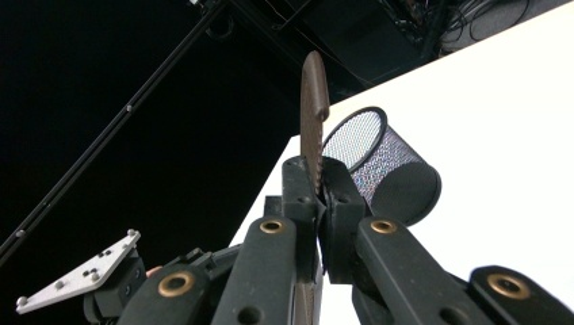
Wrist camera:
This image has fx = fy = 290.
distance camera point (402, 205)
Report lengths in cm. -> approximately 28.2cm
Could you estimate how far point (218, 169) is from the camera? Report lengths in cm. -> approximately 133.6cm
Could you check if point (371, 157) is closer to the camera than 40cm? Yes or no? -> yes
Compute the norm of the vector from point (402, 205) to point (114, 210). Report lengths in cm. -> approximately 110.9cm
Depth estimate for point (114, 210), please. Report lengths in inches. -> approximately 42.8in
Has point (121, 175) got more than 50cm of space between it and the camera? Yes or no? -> yes
